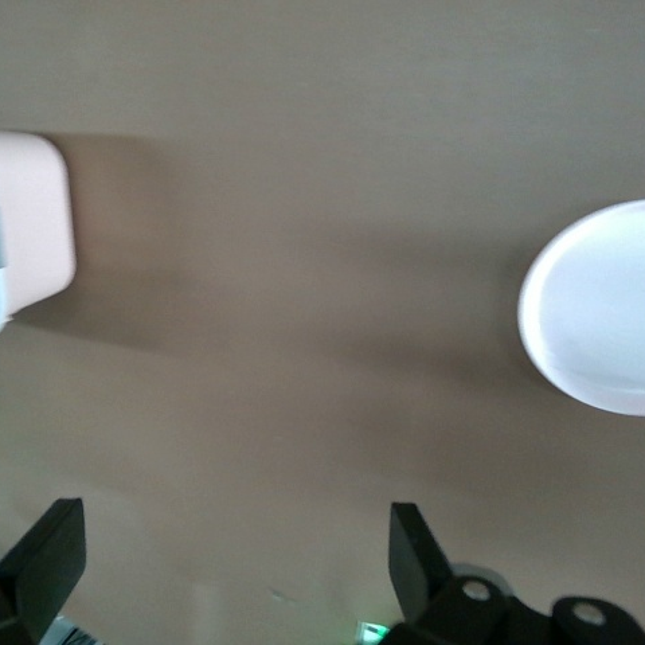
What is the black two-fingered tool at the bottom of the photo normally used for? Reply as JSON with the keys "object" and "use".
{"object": "gripper", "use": "grasping and holding objects"}
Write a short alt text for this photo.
A robot gripper's black fingers reach over a plain greyish-brown surface with pale objects at the left and right edges.
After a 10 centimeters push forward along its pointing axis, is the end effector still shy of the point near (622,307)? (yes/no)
Yes.
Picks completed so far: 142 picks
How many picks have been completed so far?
142 picks
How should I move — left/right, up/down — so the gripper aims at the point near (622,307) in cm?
31.3 to the right, then 4.2 up
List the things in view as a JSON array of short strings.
["black gripper finger at the lower left", "black gripper finger at the lower right", "pale object with rounded corners", "round white object", "small green light", "greyish-brown surface"]
